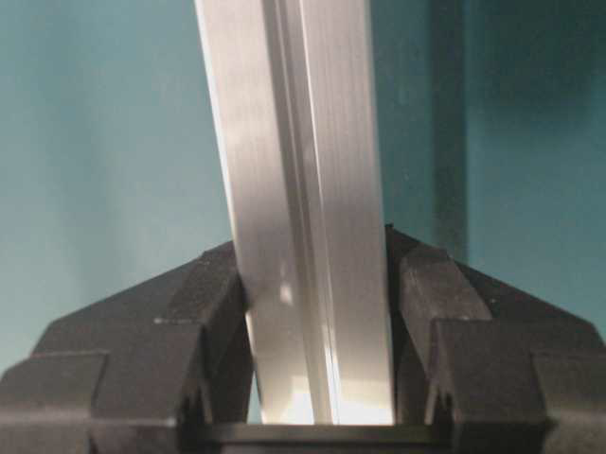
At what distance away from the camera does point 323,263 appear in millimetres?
124

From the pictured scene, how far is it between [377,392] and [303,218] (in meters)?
0.041

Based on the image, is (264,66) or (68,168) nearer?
(264,66)

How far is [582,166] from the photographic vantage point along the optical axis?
19.6 cm

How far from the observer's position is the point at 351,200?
0.119 meters

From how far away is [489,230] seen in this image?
20.6cm

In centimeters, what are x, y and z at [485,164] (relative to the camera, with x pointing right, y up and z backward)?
(6.0, 2.3, -19.8)

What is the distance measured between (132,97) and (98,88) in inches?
0.42

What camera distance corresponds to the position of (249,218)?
120 mm

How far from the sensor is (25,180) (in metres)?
0.207

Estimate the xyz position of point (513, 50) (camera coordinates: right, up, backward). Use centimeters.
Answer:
(6.4, 5.5, -18.4)

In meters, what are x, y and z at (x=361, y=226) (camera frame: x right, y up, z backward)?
(0.012, 0.002, -0.120)

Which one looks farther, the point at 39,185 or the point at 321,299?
the point at 39,185

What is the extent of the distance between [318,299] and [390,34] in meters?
0.095

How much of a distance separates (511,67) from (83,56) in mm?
131

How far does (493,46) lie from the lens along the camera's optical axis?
184 mm

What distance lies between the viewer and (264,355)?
0.129 metres

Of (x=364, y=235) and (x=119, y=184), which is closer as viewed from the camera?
(x=364, y=235)

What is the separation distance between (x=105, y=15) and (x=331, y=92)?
0.104m

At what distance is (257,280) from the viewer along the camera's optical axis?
0.124 meters

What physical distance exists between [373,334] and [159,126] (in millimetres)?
108
